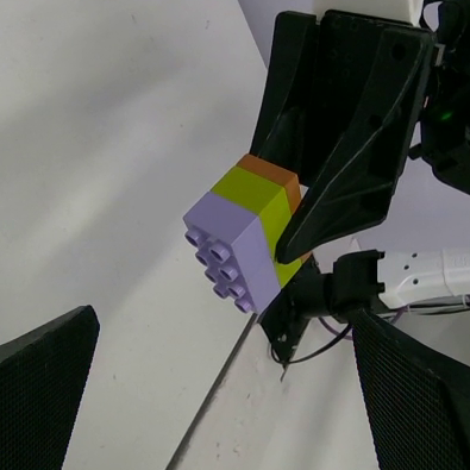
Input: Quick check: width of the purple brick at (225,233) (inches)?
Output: about 1.3 inches
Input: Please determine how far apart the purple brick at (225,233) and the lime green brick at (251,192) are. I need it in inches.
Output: about 1.0 inches
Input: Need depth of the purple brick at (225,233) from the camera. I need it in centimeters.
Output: about 20.2 centimeters
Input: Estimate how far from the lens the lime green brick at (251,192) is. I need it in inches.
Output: about 8.3 inches
